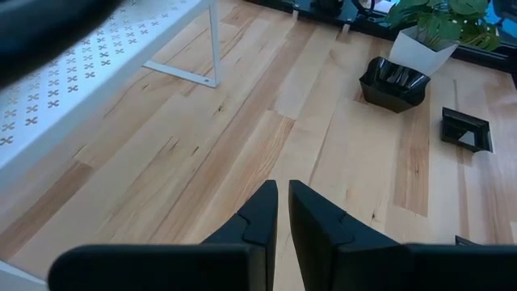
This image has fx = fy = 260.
From the hand camera, give the potted green plant's vertical offset from the gripper centerline. Reply in plain English.
Answer: Roughly 0.093 m up.
how far is the small square black plate seen at (x=465, y=129) away from the gripper tips
Reply in plain English.
Answer: 0.379 m away.
How far left or right should I steer the arm to line up with the potted green plant? Reply in plain English.
Answer: From here, 0.235 m to the right.
How far does the TCP still need to travel forward to reach the level of the potted green plant? Reply in plain English.
Answer: 0.295 m or so.
